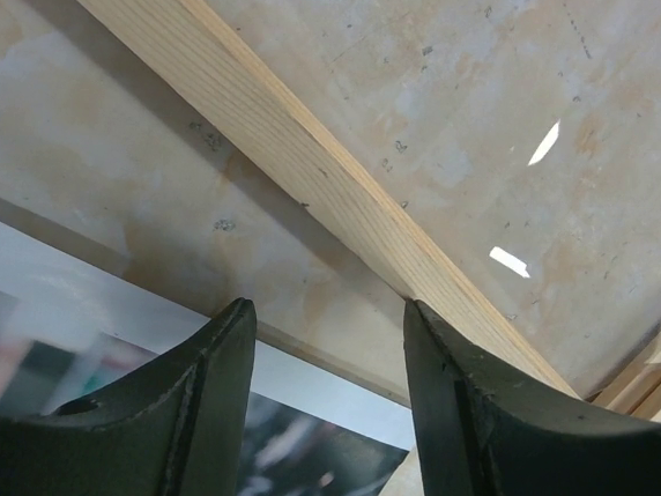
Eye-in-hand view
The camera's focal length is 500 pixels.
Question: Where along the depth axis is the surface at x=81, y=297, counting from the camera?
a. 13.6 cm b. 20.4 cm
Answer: a

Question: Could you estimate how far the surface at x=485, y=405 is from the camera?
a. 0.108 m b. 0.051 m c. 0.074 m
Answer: c

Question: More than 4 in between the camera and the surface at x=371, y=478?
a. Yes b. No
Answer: a

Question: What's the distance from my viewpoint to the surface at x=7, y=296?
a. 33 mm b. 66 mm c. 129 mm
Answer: c

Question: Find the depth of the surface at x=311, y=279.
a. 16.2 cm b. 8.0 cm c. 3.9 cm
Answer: a

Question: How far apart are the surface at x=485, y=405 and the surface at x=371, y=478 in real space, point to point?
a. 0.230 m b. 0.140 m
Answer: b

